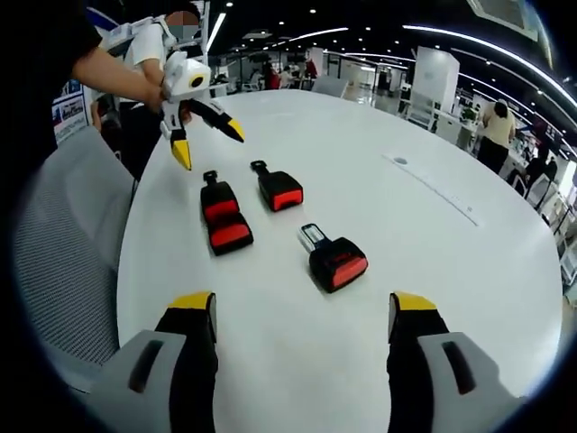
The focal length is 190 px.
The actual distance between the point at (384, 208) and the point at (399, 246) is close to 8.3 cm.
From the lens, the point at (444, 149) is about 62.5 cm away.
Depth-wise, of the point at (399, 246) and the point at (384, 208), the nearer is the point at (399, 246).
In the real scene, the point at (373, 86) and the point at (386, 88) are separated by 41.3 cm, point to point.
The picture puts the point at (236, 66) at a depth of 410.9 cm.
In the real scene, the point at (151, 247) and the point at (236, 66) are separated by 602.3 cm, point to point.
